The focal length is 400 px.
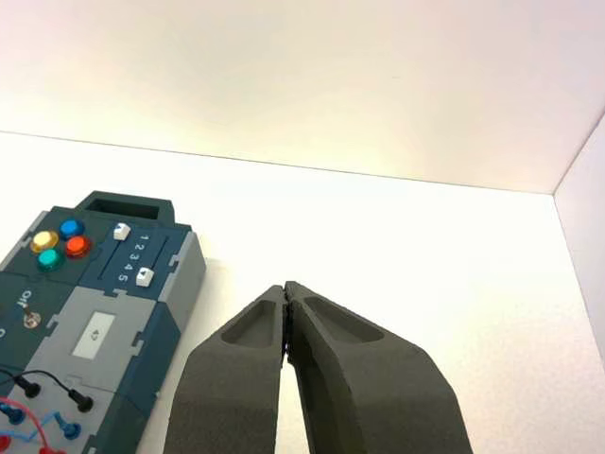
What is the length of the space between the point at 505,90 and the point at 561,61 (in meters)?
0.060

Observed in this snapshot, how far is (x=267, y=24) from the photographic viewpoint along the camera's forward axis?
20.58 inches

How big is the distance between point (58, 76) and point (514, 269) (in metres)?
0.756

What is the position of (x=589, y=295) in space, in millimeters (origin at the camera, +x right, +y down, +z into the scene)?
(337, 82, 514)

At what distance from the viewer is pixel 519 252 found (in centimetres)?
57.2

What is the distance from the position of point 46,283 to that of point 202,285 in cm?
18.6

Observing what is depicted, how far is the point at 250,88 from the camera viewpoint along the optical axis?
0.594m

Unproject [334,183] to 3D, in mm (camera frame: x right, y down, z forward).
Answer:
(49, -69, 659)

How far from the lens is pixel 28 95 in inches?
26.50

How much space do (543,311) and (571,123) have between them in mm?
245

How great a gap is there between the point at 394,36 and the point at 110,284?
1.479 feet

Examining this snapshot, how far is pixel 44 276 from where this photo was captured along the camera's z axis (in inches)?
16.89

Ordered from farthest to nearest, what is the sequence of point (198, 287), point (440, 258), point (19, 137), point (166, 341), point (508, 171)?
point (19, 137), point (508, 171), point (440, 258), point (198, 287), point (166, 341)

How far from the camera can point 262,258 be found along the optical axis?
1.823 ft

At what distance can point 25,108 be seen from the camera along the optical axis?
0.697 metres

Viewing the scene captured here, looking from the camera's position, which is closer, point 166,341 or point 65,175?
point 166,341

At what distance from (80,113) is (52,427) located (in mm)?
552

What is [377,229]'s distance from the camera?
59.4 cm

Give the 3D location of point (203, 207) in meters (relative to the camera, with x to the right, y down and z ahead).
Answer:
(-0.156, -0.030, 0.619)

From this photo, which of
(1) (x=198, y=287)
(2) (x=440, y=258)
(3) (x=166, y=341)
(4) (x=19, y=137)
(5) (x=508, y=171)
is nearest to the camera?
(3) (x=166, y=341)

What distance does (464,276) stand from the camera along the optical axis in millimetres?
544

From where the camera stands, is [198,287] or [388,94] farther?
[388,94]

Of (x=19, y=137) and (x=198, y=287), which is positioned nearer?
(x=198, y=287)
